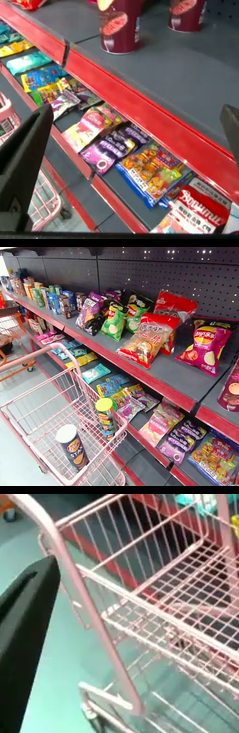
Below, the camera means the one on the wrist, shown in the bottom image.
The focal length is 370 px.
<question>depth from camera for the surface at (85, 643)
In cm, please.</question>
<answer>144.8 cm, roughly.</answer>
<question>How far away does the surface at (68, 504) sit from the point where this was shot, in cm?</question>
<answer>That's 210.7 cm.</answer>
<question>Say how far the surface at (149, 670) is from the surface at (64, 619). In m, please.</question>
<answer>Estimated: 0.444 m.</answer>
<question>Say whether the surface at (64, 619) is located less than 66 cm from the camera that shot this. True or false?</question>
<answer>false</answer>
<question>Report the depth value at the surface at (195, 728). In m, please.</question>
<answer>That's 1.141 m.</answer>
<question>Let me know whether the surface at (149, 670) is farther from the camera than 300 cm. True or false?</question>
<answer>false</answer>
